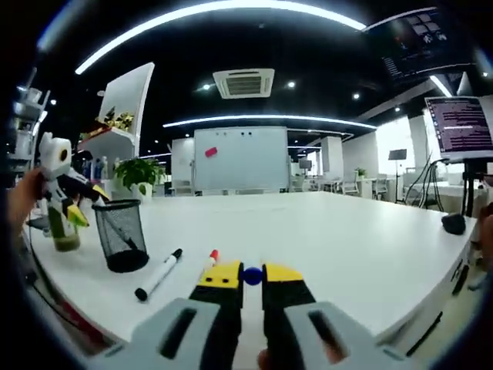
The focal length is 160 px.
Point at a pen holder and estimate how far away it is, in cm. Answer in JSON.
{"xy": [117, 217], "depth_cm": 14.9}
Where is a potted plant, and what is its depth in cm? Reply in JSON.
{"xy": [137, 173], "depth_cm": 80.7}
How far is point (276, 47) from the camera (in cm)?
189.6
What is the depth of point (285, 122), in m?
5.004
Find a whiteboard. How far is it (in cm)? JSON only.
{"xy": [250, 159], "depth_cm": 147.5}
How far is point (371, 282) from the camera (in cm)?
12.3
